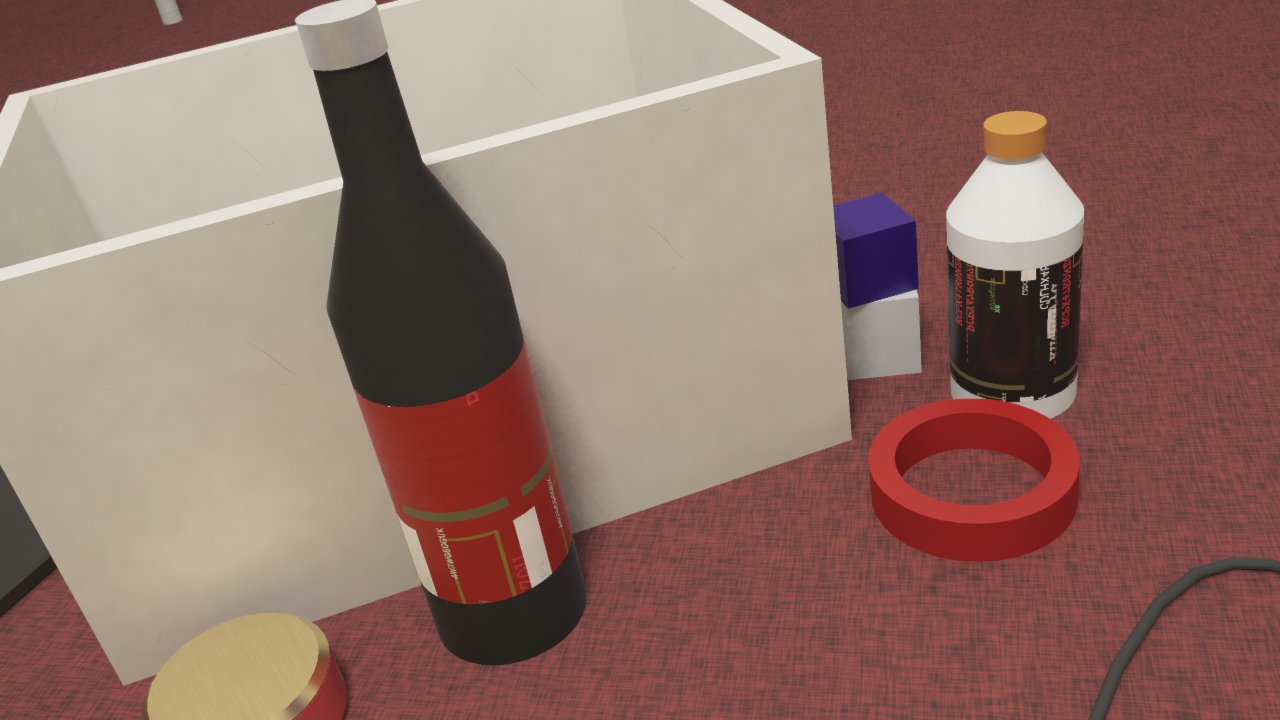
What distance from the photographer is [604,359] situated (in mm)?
591

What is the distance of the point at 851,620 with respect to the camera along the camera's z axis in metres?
0.55

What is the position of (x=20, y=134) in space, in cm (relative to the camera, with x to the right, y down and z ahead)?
(-34.7, -12.6, 66.8)

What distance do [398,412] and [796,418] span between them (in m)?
0.24

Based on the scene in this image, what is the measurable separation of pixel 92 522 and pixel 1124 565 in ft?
1.56

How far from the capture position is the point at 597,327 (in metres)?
0.58

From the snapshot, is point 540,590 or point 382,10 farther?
point 382,10

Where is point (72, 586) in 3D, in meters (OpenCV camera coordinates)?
(-0.266, 0.106, 0.558)

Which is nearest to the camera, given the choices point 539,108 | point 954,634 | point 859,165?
point 954,634

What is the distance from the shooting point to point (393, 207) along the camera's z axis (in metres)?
0.46

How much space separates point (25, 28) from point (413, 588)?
1691 millimetres

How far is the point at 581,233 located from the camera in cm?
55.4

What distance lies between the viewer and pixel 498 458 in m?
0.51

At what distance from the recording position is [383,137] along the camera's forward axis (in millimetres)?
449

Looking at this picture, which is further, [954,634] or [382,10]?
[382,10]

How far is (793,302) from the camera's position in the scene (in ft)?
2.00

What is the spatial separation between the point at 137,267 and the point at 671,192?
9.30 inches
